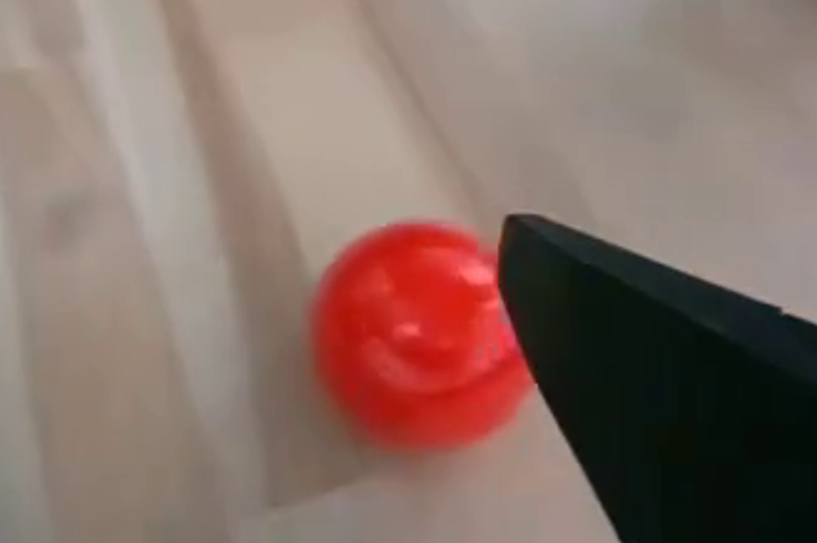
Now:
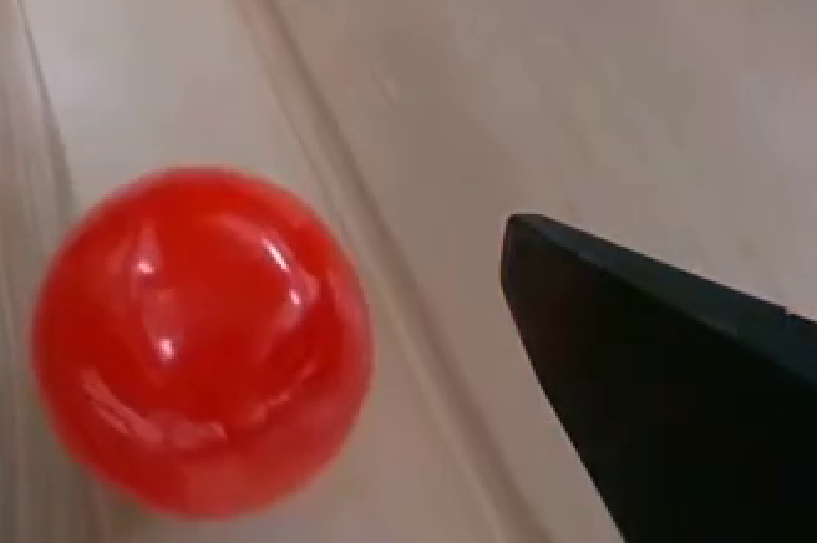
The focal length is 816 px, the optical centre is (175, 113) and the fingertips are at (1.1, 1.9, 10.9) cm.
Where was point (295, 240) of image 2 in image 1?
[486, 268]
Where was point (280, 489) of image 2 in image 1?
[469, 435]
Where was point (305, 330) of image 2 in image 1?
[494, 325]
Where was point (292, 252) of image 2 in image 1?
[485, 275]
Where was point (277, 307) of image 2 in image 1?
[477, 310]
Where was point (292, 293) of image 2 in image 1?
[485, 303]
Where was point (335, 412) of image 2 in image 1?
[508, 384]
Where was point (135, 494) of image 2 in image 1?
[378, 432]
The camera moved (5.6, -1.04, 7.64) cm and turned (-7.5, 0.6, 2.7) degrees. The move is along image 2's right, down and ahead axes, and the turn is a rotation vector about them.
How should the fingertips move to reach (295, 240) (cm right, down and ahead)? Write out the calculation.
Match in image 1: (486, 268)
Lens distortion: small
Without the rotation = (486, 268) rotated by (7.5, -0.6, -2.7) degrees = (476, 145)
Disparity in x = 476 - 295 = 181 px
Pixels from centre = 476 - 175 = 301 px
Depth = (focal length × move right - pixels from centre × move ahead) / disparity = (816 × 5.6 - 301 × 7.64) / 181 = (4569.6 - 2299.64) / 181 = 2269.96 / 181 = 12.5 cm
Right of the camera = (x - centre x) × depth / focal length = (295 - 175) × 12.5 / 816 = 1.8 cm
Down from the camera = (y - centre y) × depth / focal length = (240 - 113) × 12.5 / 816 = 1.9 cm
Offset = (right, down, depth) - fingertips = (1.8, 1.9, 12.5) - (1.1, 1.9, 10.9) = (0.7, 0.0, 1.6) cm
Would closing now pinch that exact spot? maybe
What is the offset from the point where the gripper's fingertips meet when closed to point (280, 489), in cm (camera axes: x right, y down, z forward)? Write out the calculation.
Match in image 1: (469, 435)
Lens distortion: small
Without the rotation = (469, 435) rotated by (7.5, -0.6, -2.7) degrees = (460, 303)
Disparity in y = 303 - 489 = -186 px
Pixels from centre = 303 - 113 = 190 px
Depth = (focal length × move down - pixels from centre × move ahead) / disparity = (816 × (-1.04) - 190 × 7.64) / (-186) = (-848.64 - 1451.6) / (-186) = -2300.24 / (-186) = 12.4 cm
Right of the camera = (x - centre x) × depth / focal length = (280 - 175) × 12.4 / 816 = 1.6 cm
Down from the camera = (y - centre y) × depth / focal length = (489 - 113) × 12.4 / 816 = 5.7 cm
Offset = (right, down, depth) - fingertips = (1.6, 5.7, 12.4) - (1.1, 1.9, 10.9) = (0.5, 3.8, 1.5) cm
Would closing now pinch that exact spot? no
